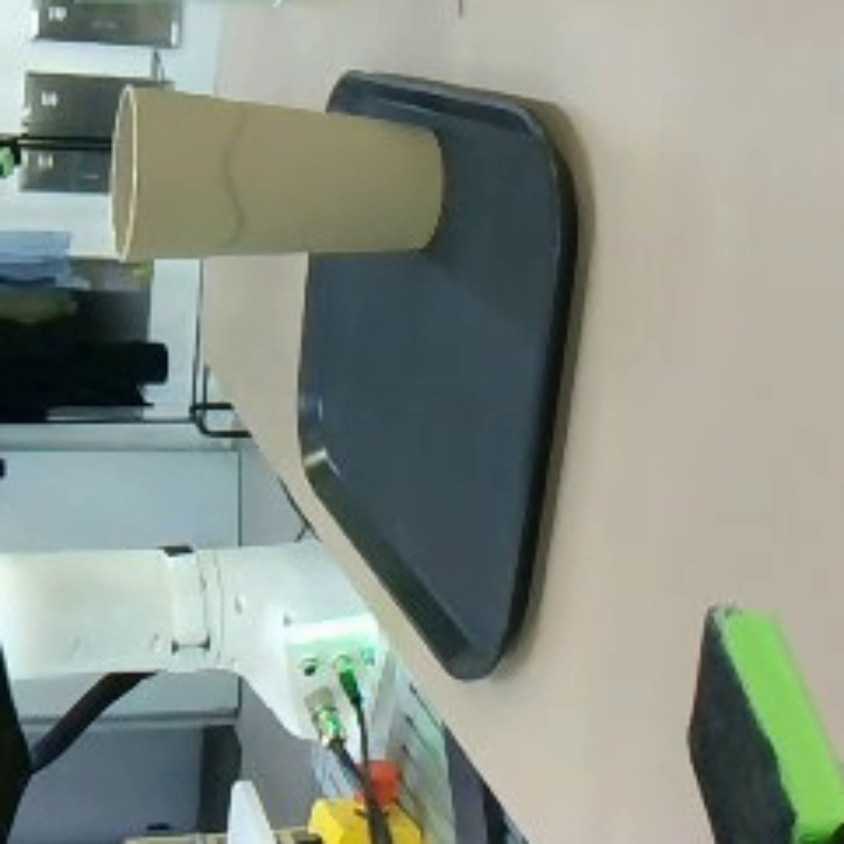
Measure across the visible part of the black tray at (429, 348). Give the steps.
True size ≈ 26.2 cm
Edges: (402, 607), (463, 89)
Apparent size = √((463 - 402)² + (607 - 89)²) = 522 px
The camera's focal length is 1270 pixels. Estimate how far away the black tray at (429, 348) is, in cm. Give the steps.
Depth = focal length × true size / apparent size = 1270 × 26.2 / 522 = 63.7 cm
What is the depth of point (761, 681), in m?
0.12
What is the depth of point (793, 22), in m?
0.37
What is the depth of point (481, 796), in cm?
87.9
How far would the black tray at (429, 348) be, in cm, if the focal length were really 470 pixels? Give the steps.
Depth = focal length × true size / apparent size = 470 × 26.2 / 522 = 23.6 cm
